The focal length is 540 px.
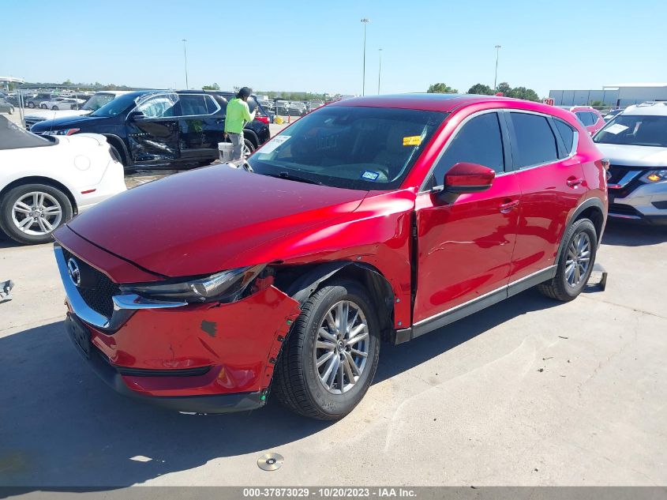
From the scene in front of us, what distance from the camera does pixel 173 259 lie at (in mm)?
2596

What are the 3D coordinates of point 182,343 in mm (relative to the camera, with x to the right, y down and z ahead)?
(-709, 441, 2549)

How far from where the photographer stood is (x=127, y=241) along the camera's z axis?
281cm

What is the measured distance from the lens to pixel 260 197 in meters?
3.19

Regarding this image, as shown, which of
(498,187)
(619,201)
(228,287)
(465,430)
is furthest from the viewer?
(619,201)

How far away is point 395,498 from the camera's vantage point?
2617 millimetres

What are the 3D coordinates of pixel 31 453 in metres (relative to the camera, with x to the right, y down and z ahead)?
(-1.56, 1.05, 2.81)

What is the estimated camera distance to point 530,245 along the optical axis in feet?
14.2

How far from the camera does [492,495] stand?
2648 mm

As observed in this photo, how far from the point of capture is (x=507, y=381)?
12.2 feet

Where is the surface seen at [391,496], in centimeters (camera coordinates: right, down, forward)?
(28, 119, 262)

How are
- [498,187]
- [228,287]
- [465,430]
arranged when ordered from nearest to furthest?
[228,287]
[465,430]
[498,187]

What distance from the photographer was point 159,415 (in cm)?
320

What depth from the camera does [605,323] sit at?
4.78 meters

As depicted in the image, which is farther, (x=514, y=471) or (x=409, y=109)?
(x=409, y=109)

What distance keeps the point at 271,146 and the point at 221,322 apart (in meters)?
2.13

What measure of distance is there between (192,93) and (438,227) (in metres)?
9.35

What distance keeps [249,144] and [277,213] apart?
9726 millimetres

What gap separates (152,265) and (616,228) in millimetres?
8096

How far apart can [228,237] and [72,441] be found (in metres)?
1.42

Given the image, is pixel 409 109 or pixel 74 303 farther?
pixel 409 109

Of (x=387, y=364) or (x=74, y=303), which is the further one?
(x=387, y=364)

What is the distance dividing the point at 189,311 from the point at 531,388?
2.39m
